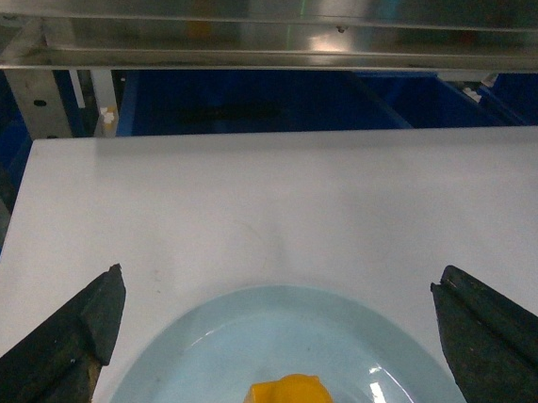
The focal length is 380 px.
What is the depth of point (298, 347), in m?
0.206
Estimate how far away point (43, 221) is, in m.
0.254
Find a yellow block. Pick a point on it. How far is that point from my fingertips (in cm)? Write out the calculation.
Where the fingertips would meet: at (276, 287), depth ≈ 10.0 cm
Yellow block: at (291, 397), depth ≈ 14.1 cm
Forward = object depth - fingertip depth = 14.1 - 10.0 = 4.1 cm
Right of the fingertips ≈ 0.9 cm
Down from the fingertips ≈ 5.1 cm
Straight-line distance = √(forward² + right² + down²) = √(4.1² + 0.9² + 5.1²) = 6.6 cm
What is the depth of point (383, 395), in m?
0.194
